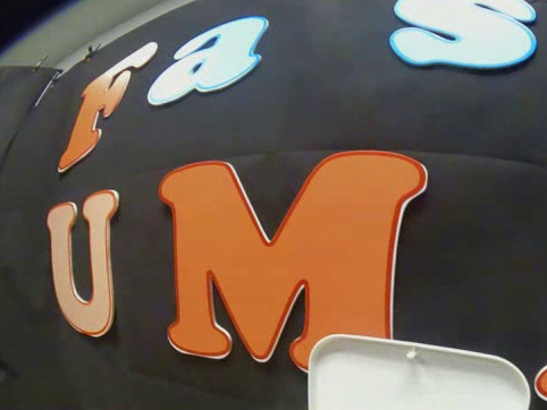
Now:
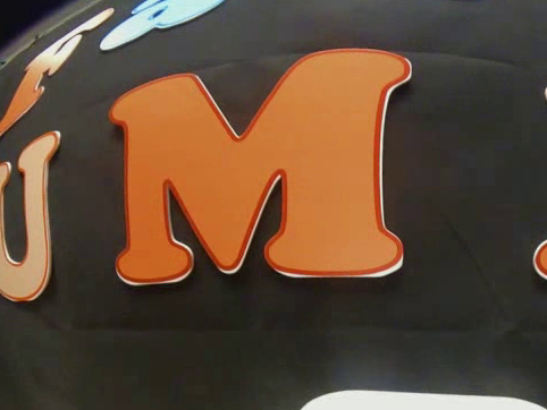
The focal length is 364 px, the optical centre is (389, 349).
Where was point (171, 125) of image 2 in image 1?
[212, 216]
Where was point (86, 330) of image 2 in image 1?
[141, 374]
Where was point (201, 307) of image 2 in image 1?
[238, 381]
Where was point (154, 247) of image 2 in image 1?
[200, 326]
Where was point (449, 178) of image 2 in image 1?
[459, 298]
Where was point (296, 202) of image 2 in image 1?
[317, 312]
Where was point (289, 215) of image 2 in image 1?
[311, 323]
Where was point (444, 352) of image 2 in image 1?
out of view
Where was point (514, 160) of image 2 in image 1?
[527, 280]
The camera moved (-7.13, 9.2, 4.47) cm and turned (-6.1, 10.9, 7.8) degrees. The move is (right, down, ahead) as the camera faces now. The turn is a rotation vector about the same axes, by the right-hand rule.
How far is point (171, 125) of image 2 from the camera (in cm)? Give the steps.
Same point in image 1: (212, 216)
Lens distortion: too large to triangulate
Depth by eye ≈ 26.3 cm
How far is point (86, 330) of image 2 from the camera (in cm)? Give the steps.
Same point in image 1: (141, 374)
Lens distortion: too large to triangulate
Depth by eye ≈ 38.2 cm
